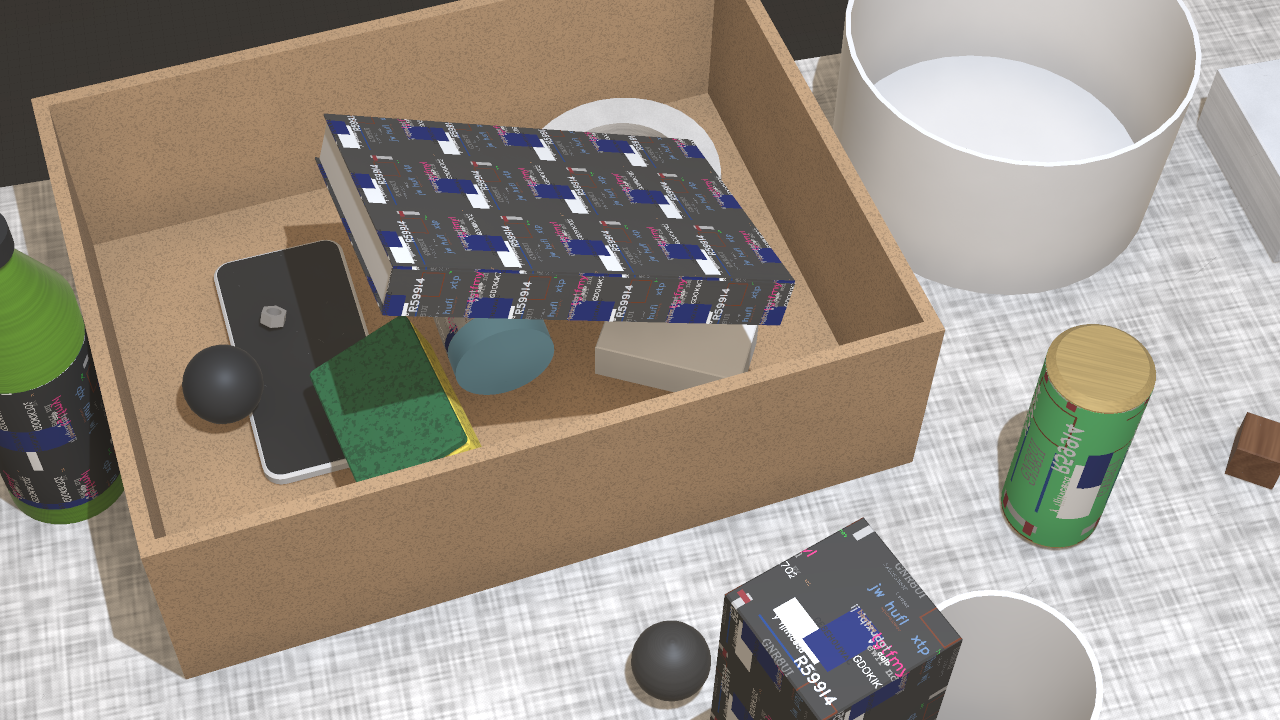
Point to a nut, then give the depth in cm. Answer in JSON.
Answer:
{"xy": [273, 316], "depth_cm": 107.3}

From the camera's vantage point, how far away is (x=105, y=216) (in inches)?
43.71

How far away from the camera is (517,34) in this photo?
111.0 centimetres

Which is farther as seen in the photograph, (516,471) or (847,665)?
(516,471)

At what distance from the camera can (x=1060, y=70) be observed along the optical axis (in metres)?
1.22

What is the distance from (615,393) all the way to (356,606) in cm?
19.6

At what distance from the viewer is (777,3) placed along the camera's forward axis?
2.56 m

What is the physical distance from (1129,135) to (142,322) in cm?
60.5

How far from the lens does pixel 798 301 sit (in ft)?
3.65

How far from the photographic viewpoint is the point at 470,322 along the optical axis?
3.387 ft

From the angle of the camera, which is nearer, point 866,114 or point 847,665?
point 847,665

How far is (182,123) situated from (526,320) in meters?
0.23

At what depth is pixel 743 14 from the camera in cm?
110.0

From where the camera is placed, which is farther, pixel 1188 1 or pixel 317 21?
pixel 317 21

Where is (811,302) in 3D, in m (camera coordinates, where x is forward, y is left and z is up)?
(1.112, -0.099, 0.033)

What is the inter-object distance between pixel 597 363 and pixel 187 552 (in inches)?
10.95

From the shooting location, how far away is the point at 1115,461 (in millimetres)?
957

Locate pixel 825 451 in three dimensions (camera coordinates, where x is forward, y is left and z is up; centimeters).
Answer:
(100.9, -9.7, -4.8)

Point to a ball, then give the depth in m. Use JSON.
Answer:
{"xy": [222, 384], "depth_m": 1.016}
